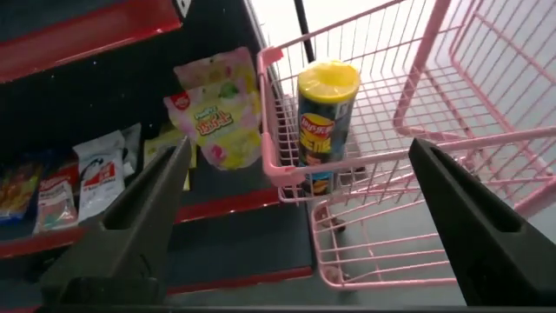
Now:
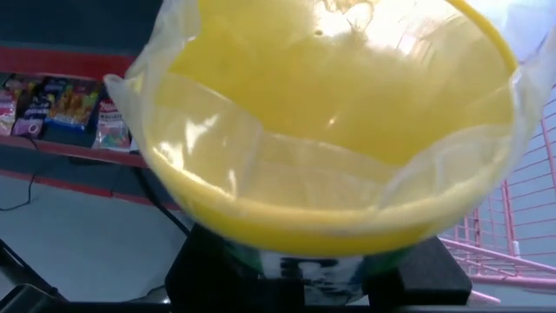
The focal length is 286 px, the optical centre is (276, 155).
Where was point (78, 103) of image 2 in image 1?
[16, 192]
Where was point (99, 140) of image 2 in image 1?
[40, 223]
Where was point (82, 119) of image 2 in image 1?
[20, 207]
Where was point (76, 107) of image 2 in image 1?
[14, 196]
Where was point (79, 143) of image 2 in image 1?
[17, 235]
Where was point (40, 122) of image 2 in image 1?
out of view
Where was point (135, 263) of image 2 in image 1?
out of view
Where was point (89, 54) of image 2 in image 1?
out of view
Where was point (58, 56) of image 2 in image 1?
out of view
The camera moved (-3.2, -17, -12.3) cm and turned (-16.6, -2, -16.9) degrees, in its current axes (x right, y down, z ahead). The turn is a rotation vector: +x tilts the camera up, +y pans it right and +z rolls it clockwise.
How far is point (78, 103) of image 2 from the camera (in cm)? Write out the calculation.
Match in image 1: (16, 192)
Lens distortion: small
Without the rotation = (16, 192) rotated by (16.6, 2, 16.9) degrees = (36, 33)
Parallax in y = 33 - 103 = -70 px
Pixels from centre = 33 - 155 = -122 px
Depth = (focal length * move down - pixels from centre * move ahead) / parallax = (286 * (-17) - (-122) * (-12.3)) / (-70) = (-4862 - 1500.6) / (-70) = -6362.6 / (-70) = 90.9 cm
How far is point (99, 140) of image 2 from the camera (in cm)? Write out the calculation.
Match in image 1: (40, 223)
Lens distortion: small
Without the rotation = (40, 223) rotated by (16.6, 2, 16.9) degrees = (57, 71)
Parallax in y = 71 - 140 = -69 px
Pixels from centre = 71 - 155 = -84 px
Depth = (focal length * move down - pixels from centre * move ahead) / parallax = (286 * (-17) - (-84) * (-12.3)) / (-69) = (-4862 - 1033.2) / (-69) = -5895.2 / (-69) = 85.4 cm
